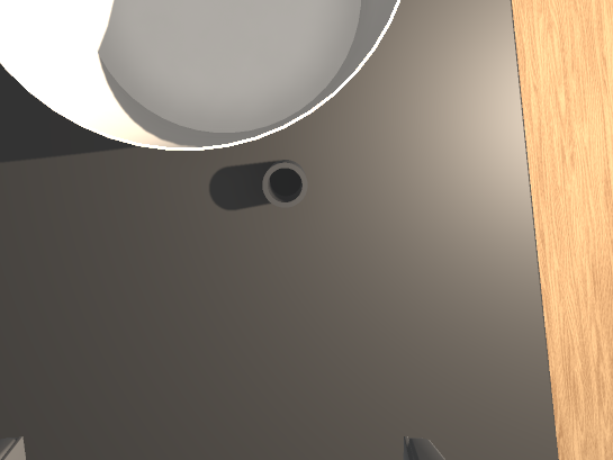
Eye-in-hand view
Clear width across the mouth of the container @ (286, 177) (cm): 2.8
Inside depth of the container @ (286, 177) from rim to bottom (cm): 4.4
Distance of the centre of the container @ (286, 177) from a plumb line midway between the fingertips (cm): 2.8
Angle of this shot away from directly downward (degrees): 10
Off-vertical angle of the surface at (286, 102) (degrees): 90
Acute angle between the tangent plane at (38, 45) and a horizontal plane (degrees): 88
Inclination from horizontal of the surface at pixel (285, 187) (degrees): 0
